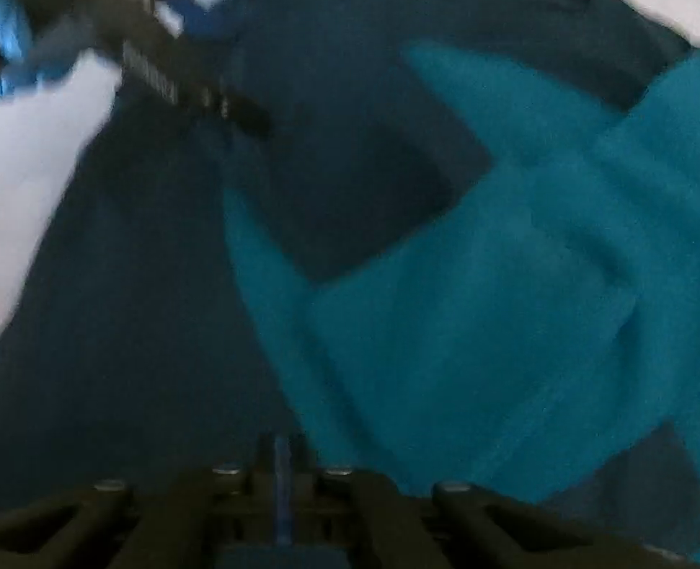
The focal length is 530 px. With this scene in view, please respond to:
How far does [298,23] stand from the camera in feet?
1.119

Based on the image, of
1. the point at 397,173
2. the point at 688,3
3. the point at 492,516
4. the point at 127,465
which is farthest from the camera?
the point at 688,3

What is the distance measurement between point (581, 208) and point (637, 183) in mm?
46

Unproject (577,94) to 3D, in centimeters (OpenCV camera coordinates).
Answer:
(14.8, -12.2, 30.7)

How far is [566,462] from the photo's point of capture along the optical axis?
0.685 feet

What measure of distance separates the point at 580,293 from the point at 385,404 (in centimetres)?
10.8

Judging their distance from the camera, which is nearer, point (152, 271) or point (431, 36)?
point (152, 271)

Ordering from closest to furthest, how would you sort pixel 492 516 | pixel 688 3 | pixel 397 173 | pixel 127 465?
1. pixel 492 516
2. pixel 127 465
3. pixel 397 173
4. pixel 688 3

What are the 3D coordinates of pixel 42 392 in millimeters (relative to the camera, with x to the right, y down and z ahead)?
(-165, 57, 251)

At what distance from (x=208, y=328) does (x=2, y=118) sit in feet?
1.038

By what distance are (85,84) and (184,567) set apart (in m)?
0.431

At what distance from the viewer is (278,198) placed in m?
0.284

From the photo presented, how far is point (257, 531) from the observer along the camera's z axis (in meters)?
0.090

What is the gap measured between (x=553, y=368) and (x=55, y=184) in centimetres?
33.5

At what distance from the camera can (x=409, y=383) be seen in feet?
0.757

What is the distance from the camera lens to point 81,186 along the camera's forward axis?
0.311m

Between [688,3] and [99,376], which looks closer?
[99,376]

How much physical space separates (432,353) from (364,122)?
0.142 meters

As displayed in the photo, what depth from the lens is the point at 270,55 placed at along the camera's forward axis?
0.335 metres

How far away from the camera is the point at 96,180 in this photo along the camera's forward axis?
1.020ft

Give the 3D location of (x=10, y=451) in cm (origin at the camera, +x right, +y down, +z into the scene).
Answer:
(-18.1, 8.9, 23.5)

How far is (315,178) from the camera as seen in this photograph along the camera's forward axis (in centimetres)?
28.7

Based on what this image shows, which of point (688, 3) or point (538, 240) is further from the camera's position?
point (688, 3)
